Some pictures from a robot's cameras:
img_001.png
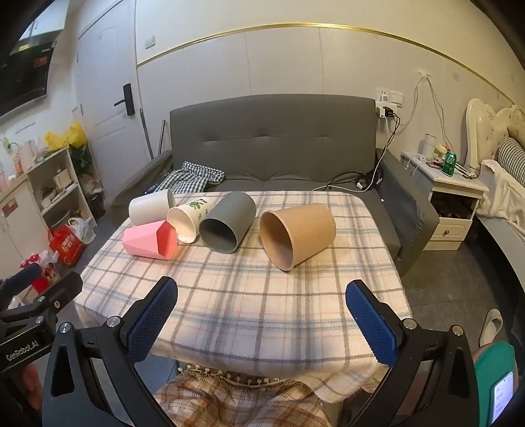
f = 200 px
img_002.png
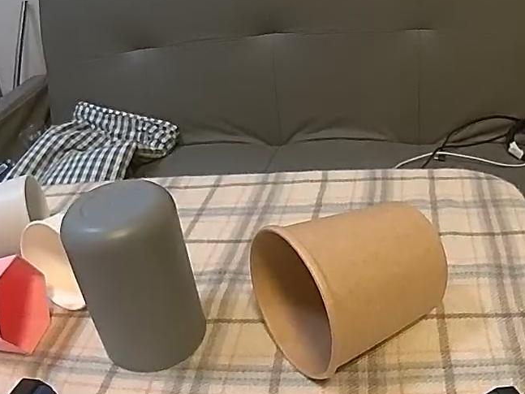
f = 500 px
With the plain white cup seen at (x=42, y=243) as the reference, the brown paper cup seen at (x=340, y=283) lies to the right in the picture.
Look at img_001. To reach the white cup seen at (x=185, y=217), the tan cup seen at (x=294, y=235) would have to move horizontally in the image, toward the left.
